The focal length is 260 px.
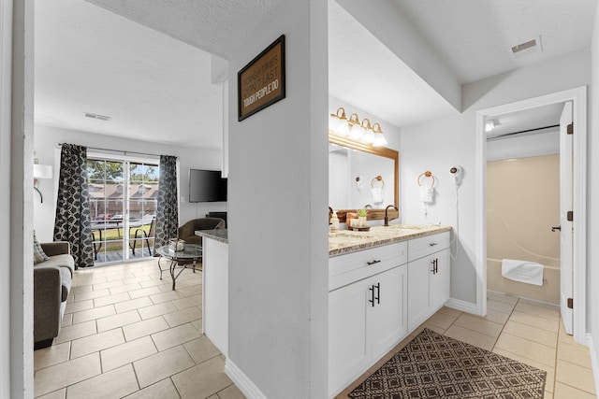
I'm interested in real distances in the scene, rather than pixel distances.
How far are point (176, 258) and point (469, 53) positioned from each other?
13.0 feet

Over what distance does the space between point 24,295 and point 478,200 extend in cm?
320

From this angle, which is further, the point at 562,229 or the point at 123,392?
the point at 562,229

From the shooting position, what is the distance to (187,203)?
5.79 m

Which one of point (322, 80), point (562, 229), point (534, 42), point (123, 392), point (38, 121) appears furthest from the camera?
point (38, 121)

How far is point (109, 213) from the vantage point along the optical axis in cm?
492

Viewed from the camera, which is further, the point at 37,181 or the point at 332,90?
the point at 37,181

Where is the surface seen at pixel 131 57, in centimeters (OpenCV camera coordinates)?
(-146, -124, 225)

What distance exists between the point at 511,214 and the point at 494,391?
2.73 meters

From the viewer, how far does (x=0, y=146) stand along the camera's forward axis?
681mm

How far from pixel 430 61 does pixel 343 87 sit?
0.74 meters

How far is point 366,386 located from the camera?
5.22 feet

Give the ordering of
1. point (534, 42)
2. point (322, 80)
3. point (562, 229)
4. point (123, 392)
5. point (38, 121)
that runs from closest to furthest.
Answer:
1. point (322, 80)
2. point (123, 392)
3. point (534, 42)
4. point (562, 229)
5. point (38, 121)

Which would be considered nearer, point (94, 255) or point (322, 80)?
point (322, 80)

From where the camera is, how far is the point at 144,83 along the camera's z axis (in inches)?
108

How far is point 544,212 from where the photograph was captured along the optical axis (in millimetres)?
3236

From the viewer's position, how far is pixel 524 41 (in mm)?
2018

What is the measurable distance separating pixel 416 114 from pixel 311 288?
241 cm

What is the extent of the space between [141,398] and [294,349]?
42.1 inches

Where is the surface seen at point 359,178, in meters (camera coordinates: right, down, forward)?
(0.65, -0.22, 2.79)

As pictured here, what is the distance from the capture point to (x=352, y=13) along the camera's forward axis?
137 cm

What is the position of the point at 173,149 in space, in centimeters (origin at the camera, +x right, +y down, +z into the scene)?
(-273, -107, 561)

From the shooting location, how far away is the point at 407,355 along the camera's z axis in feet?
6.19
